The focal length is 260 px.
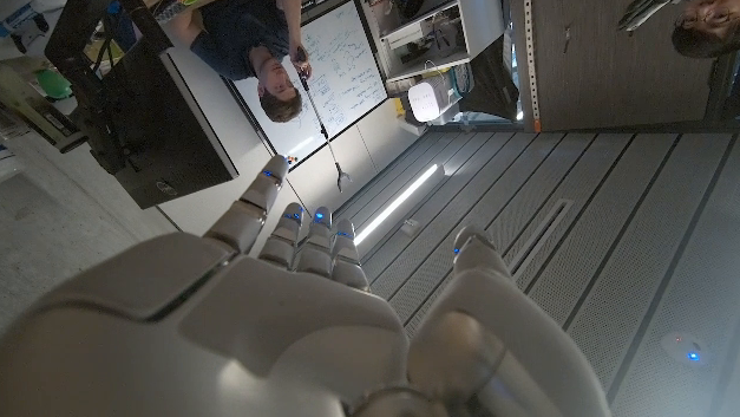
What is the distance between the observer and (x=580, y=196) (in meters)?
1.628

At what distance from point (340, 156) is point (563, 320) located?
81.90 inches

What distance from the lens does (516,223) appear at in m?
1.676

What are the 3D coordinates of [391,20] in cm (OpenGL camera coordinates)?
(18.5, 152.0, -232.2)

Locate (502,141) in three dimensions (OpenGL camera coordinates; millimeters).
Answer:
(1202, 564, -2405)

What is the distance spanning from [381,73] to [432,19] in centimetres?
56.1

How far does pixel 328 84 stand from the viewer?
84.02 inches

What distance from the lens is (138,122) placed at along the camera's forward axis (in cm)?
75.7

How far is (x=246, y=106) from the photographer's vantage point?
1.822m

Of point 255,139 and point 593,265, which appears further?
point 255,139

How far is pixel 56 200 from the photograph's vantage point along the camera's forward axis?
0.940 meters

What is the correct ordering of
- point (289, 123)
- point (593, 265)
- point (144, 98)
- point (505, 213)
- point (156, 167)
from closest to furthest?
1. point (144, 98)
2. point (156, 167)
3. point (593, 265)
4. point (505, 213)
5. point (289, 123)

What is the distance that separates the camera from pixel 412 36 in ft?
7.148

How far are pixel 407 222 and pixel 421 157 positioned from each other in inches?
39.45

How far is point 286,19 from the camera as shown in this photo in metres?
1.308

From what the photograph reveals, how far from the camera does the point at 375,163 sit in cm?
288.3

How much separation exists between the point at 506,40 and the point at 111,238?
266.0 centimetres

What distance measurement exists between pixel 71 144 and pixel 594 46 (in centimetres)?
258.3

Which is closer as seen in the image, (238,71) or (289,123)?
(238,71)

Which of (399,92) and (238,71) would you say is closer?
(238,71)

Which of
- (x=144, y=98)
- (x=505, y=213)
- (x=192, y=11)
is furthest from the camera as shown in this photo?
(x=505, y=213)

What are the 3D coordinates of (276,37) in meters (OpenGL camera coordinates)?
(-0.468, 0.793, -1.320)

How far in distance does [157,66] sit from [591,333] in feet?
5.782
